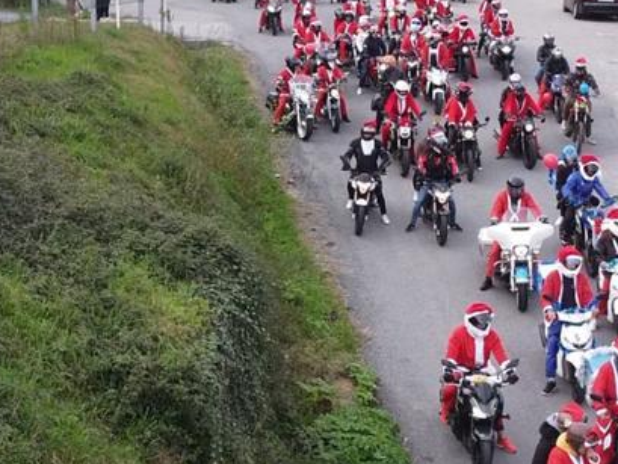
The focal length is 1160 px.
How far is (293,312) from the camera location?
551 inches

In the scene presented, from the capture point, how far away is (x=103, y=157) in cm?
1473

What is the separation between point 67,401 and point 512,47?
20783 millimetres

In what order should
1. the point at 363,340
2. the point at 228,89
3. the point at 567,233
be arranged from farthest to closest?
the point at 228,89 > the point at 567,233 > the point at 363,340

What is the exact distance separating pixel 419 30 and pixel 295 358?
49.3 ft

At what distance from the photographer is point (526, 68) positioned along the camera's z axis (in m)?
29.0

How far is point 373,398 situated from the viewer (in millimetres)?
12144

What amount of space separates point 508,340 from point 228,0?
90.4ft

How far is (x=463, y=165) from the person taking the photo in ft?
66.0

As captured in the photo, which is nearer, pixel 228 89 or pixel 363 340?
pixel 363 340

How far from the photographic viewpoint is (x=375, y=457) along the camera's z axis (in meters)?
10.8

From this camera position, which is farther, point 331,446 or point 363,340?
point 363,340

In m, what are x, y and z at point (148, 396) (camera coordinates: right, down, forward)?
(-1.23, 1.27, 9.10)

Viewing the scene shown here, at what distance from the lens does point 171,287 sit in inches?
438

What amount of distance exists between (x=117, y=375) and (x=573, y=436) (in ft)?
11.7

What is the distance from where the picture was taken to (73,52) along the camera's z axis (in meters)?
20.7

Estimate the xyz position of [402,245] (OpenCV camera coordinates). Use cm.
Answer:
(138, 20, 1699)

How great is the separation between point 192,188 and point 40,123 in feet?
6.85

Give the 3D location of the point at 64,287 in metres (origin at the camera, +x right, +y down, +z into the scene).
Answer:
(-2.15, 0.49, 10.40)

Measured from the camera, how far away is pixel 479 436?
34.8 feet

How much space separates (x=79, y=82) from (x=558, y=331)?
354 inches

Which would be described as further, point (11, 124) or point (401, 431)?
point (11, 124)

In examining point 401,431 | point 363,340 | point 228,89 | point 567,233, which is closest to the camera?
point 401,431
